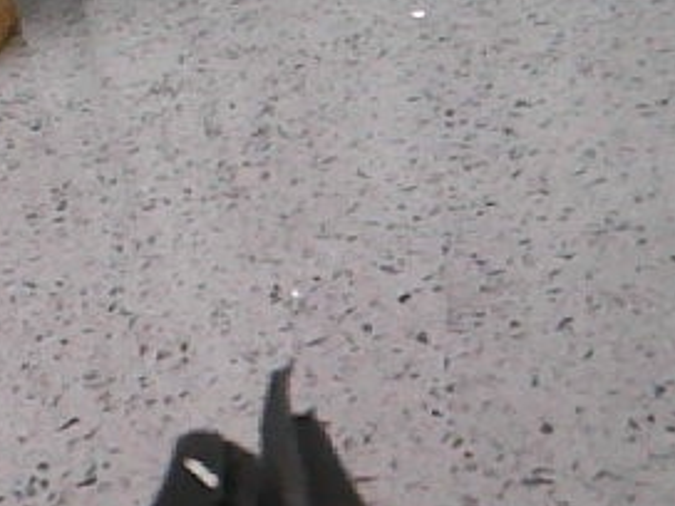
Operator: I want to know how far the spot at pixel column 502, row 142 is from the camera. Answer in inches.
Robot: 10.0 inches.
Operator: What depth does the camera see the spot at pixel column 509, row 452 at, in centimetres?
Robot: 18.8 centimetres.
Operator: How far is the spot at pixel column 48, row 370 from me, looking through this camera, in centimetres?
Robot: 21.6 centimetres.
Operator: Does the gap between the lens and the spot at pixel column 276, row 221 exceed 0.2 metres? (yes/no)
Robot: Yes.
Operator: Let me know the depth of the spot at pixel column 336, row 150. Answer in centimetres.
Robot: 26.1 centimetres.
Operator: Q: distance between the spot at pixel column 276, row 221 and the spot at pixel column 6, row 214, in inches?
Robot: 2.4 inches.
